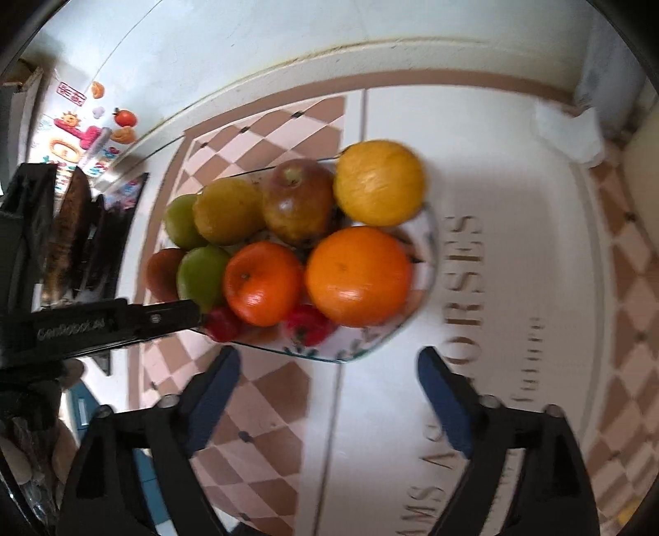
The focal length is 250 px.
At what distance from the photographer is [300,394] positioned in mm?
197

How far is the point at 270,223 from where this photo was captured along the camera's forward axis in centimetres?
17.4

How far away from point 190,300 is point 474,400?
174 millimetres

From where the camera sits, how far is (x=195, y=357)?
0.805ft

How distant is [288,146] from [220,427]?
12.38 inches

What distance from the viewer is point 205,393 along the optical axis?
0.08 metres

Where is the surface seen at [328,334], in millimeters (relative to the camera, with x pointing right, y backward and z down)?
(0, -172, 37)

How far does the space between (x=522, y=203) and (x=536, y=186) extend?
1.12 inches

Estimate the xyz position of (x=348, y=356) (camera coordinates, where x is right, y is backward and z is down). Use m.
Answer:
(0.013, -0.162, 0.050)

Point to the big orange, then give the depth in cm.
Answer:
(358, 273), 14.0 cm

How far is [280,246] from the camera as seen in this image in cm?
17.9

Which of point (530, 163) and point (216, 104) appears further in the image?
point (216, 104)

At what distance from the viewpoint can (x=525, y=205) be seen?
0.525ft

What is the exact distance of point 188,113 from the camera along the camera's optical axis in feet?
1.04

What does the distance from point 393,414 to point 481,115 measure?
0.29 meters

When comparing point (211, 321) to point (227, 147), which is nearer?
point (211, 321)

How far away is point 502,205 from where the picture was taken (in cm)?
16.8

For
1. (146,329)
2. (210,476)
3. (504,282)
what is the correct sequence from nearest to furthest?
(146,329), (504,282), (210,476)
